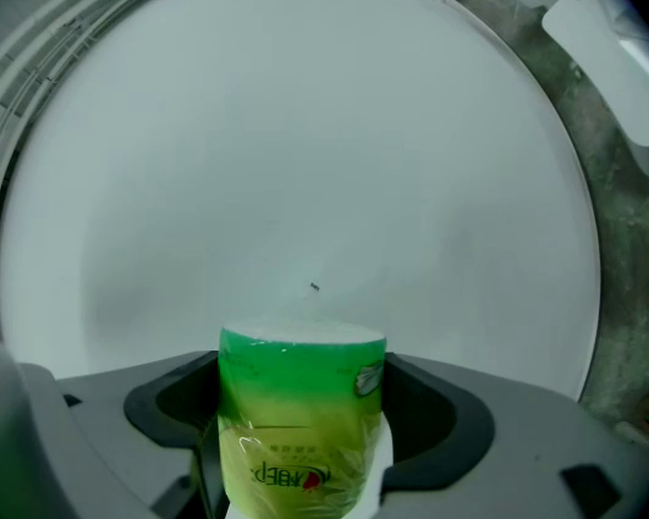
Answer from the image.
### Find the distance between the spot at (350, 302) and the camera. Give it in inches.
Approximately 6.5in.

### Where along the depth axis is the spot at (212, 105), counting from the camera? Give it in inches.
Approximately 6.6in.

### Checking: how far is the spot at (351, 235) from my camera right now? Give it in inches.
Approximately 6.7in.

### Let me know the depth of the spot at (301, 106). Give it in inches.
Approximately 6.9in.

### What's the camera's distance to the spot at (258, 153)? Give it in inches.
Approximately 6.6in.

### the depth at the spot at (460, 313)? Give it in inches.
Approximately 6.8in.

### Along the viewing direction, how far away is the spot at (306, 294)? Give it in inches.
Approximately 6.4in.

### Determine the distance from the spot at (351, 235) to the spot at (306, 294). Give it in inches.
Approximately 2.7in.

